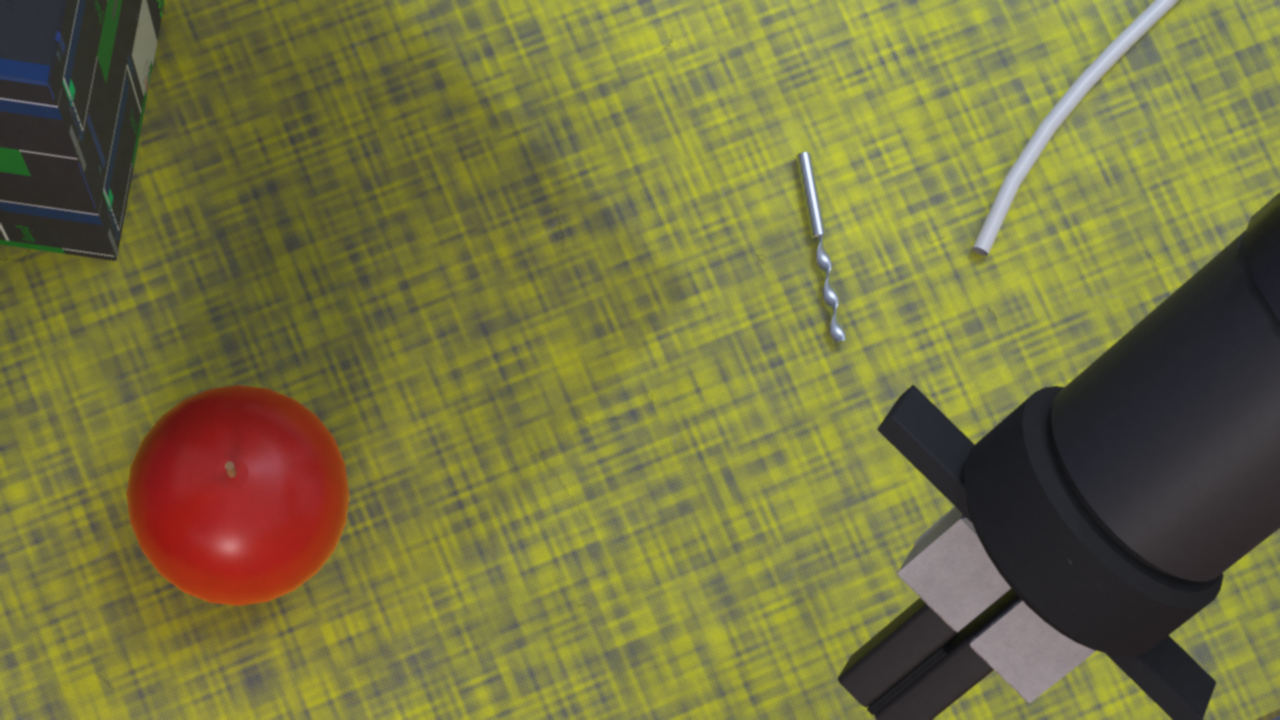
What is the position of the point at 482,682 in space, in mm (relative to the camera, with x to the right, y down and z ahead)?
(-48, 99, 850)

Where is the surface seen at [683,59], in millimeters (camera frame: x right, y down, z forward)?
(14, -98, 906)

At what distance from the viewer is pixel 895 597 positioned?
0.87 meters

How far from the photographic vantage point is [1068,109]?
2.974 feet

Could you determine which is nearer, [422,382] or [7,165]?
[7,165]

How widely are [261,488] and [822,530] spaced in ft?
0.60

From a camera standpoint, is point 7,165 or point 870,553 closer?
point 7,165

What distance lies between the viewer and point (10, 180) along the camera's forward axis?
0.81 metres

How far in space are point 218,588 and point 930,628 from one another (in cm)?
23.3

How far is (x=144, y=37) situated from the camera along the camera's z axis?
34.09 inches

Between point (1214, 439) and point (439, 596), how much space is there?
12.36 inches

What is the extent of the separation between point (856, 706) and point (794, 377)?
0.348ft

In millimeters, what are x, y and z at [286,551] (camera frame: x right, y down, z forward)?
(-103, 56, 805)

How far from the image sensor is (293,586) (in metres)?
0.82

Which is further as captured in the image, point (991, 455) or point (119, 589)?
point (119, 589)

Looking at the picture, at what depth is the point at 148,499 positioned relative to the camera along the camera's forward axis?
80.5cm

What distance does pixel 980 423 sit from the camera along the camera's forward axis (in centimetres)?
88.3

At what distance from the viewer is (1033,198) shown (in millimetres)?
903

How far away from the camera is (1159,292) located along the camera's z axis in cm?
89.8

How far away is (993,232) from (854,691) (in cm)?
24.1

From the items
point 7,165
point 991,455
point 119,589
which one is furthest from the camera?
point 119,589

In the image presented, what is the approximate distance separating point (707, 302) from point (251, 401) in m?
0.16

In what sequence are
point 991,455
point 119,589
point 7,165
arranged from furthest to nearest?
point 119,589 → point 7,165 → point 991,455
